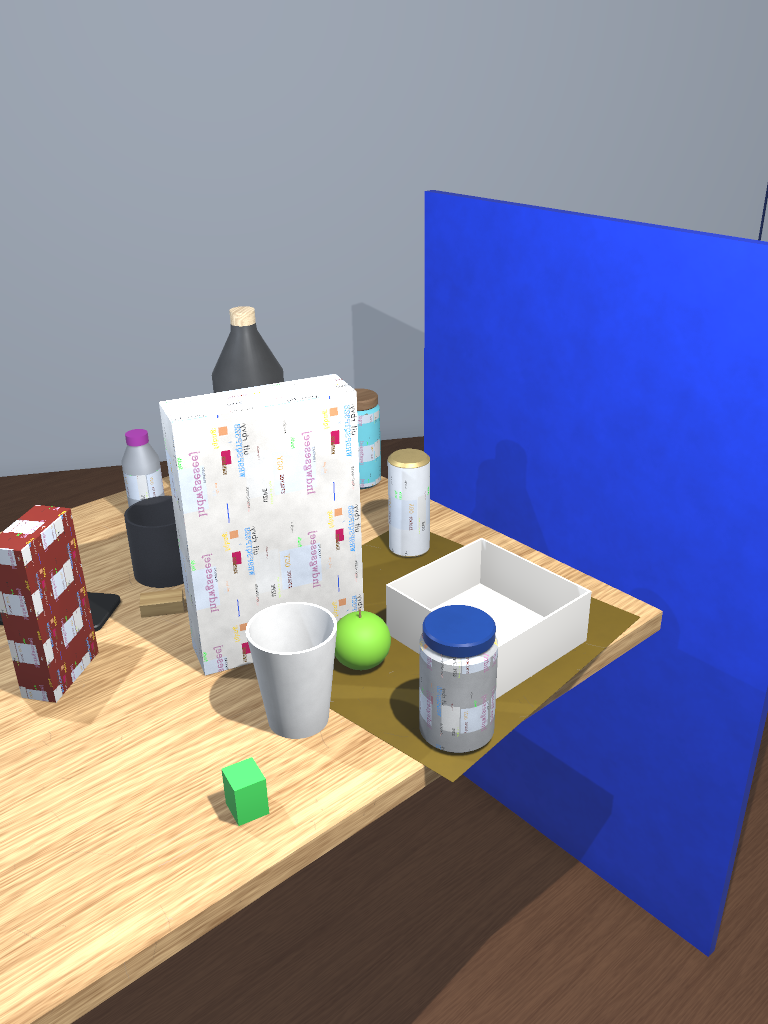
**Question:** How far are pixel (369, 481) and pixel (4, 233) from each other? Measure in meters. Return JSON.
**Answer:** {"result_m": 2.337}

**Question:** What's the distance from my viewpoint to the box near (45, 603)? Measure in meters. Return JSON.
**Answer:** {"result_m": 0.918}

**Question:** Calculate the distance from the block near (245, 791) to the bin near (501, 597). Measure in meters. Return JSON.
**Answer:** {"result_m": 0.431}

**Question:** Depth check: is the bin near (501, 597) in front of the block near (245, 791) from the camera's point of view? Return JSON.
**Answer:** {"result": false}

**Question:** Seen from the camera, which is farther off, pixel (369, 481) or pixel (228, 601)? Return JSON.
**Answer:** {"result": "pixel (369, 481)"}

